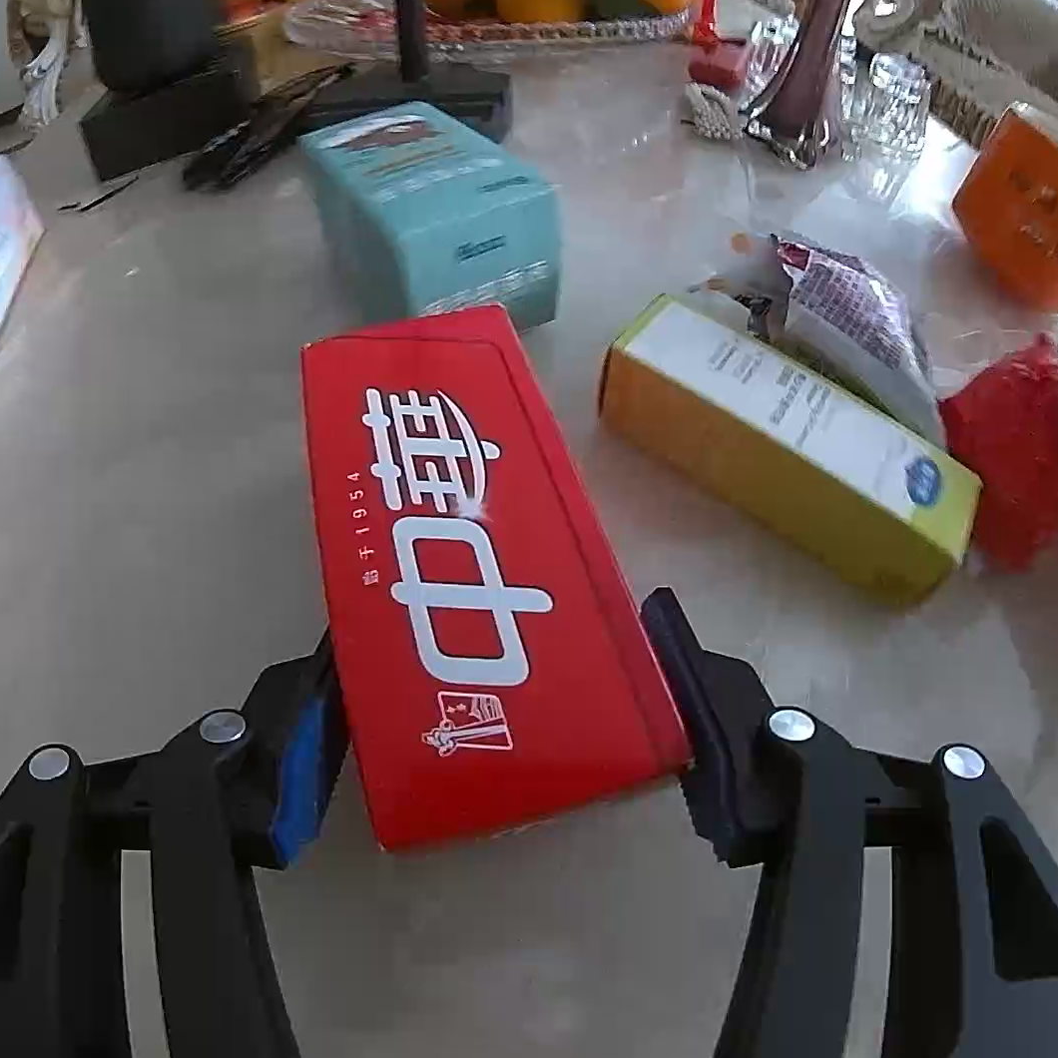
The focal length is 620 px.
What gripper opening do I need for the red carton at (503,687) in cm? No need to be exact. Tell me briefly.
Close to 4 cm.
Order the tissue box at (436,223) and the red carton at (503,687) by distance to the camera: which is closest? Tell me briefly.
The red carton is closer to the camera.
